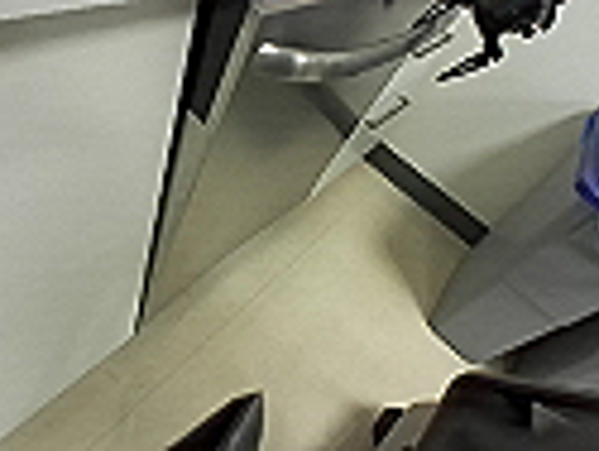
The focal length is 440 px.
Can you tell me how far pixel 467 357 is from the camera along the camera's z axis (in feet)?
4.18

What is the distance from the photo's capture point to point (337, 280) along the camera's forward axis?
1.32 meters

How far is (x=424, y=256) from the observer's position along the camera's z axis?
1.52m

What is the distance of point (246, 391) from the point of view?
1.02 meters

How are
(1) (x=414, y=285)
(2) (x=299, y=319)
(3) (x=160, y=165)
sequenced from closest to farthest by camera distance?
(3) (x=160, y=165)
(2) (x=299, y=319)
(1) (x=414, y=285)

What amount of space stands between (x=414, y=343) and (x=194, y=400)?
64.8cm

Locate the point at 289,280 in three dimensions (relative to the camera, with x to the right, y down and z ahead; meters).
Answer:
(-0.026, 0.159, 1.255)

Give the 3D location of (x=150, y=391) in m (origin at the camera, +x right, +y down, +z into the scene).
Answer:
(-0.319, 0.357, 0.955)

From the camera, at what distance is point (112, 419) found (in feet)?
2.95

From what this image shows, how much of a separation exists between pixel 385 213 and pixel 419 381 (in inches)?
24.46

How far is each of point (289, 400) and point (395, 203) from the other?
2.866 feet

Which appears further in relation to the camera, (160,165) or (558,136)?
(558,136)

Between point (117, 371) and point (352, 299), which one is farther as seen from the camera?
point (352, 299)

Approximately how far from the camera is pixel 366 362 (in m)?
1.18

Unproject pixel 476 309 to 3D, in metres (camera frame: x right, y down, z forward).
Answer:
(0.478, 0.226, 1.150)

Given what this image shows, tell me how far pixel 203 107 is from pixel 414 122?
119.5 cm

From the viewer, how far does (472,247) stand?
1.64 metres

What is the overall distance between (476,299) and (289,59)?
907 mm

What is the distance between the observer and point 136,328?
909mm

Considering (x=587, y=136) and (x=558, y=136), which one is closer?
(x=587, y=136)

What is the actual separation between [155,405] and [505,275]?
0.86m

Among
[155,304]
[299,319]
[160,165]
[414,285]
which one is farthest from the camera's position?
[414,285]

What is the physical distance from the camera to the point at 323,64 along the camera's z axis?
19.02 inches
